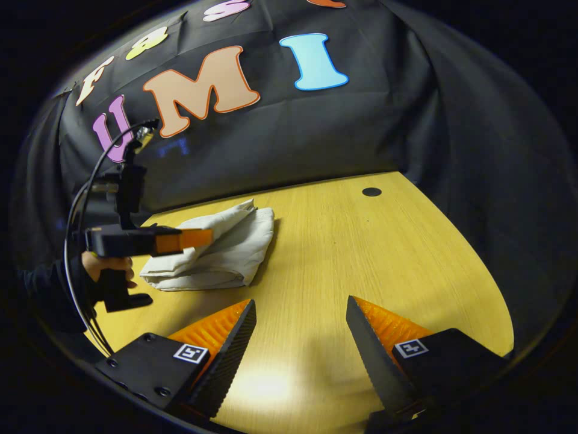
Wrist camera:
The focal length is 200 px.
(1) How far from the camera would you say the point at (279, 256) is? Answer in a sentence.
Solution: The camera is 36.4 centimeters from the point at (279, 256).
(2) If I'm looking through this camera, how far away is the point at (204, 161)? Answer in a sentence.
Solution: I'd say 60.2 centimeters.
(3) Tell me how far into the scene the point at (251, 147) sits, measured from the camera. Answer in a sentence.
Solution: The camera is 57.3 centimeters from the point at (251, 147).
(4) In this picture, how far from the camera is the point at (359, 309)? Tell me briefly.
Solution: Around 11.7 centimeters.
